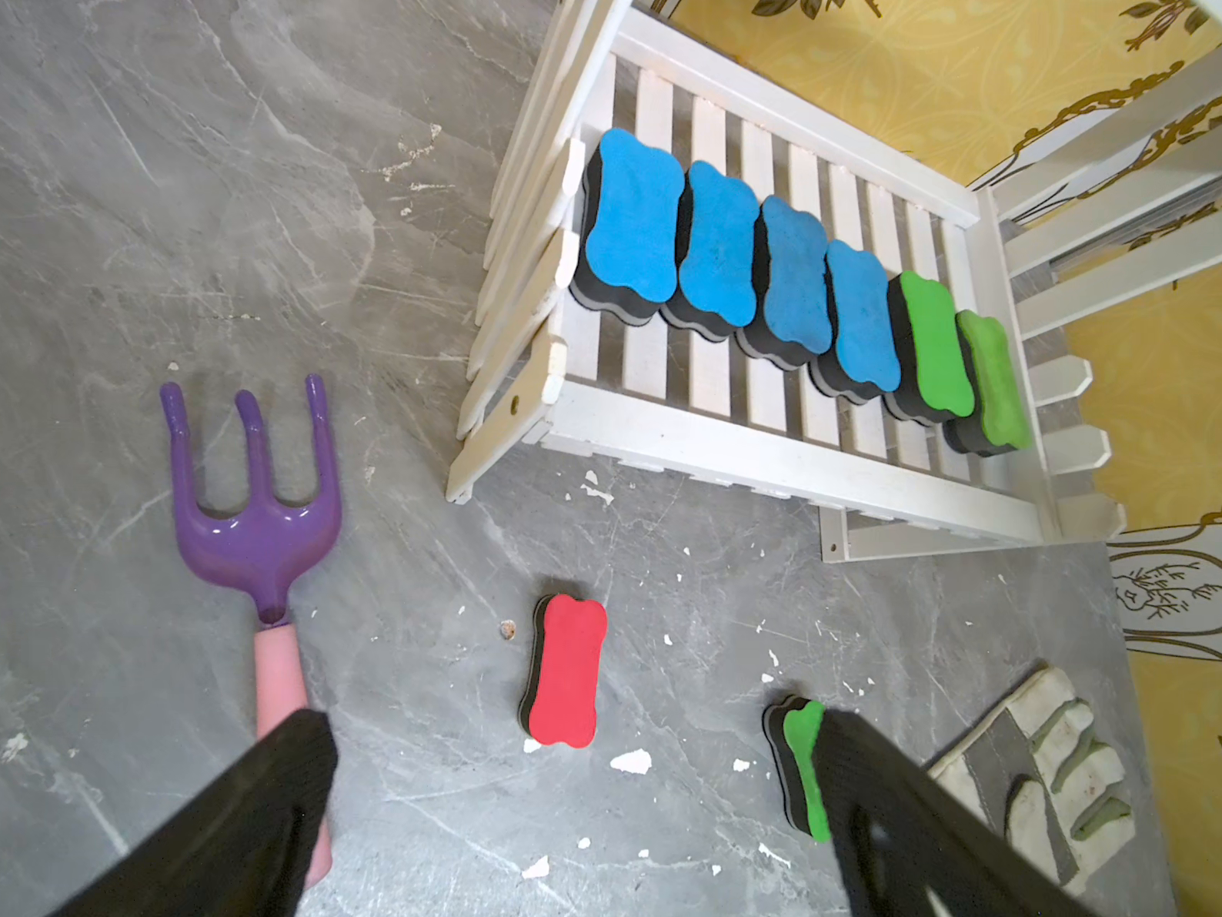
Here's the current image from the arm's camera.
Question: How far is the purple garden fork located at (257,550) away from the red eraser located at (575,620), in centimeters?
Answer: 16.6 centimeters

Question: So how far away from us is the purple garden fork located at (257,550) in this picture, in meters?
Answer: 0.251 meters

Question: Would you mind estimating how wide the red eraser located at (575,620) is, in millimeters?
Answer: 35 millimeters

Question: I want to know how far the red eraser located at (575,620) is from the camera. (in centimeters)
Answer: 28.7 centimeters

